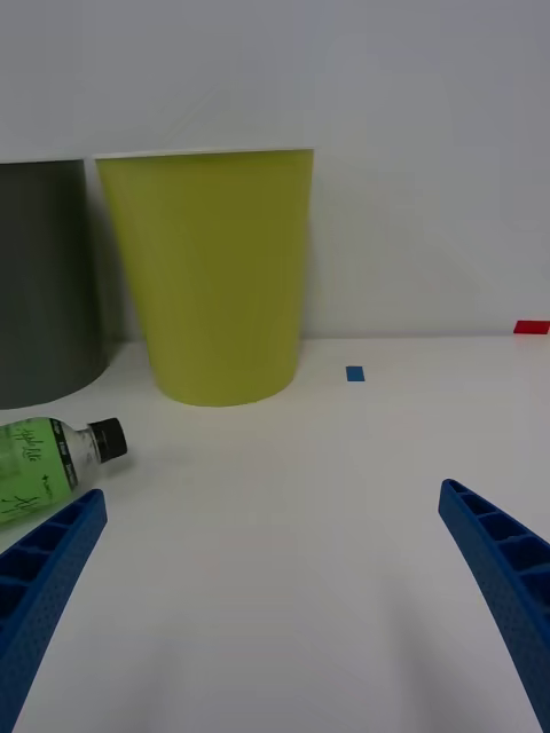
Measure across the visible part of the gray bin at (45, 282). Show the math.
Actual span ≈ 23.2 cm
Edges: (53, 162), (53, 399)
Span in pixels = 399 - 162 = 237 px
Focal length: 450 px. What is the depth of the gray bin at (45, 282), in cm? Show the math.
Distance from the camera = focal length · actual span / span in pixels = 450 · 23.2 / 237 = 44.1 cm
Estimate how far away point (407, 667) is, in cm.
21.9
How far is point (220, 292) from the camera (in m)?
0.39
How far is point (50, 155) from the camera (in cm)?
49.2
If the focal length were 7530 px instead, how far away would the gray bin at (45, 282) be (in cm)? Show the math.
Distance from the camera = focal length · actual span / span in pixels = 7530 · 23.2 / 237 = 737.1 cm
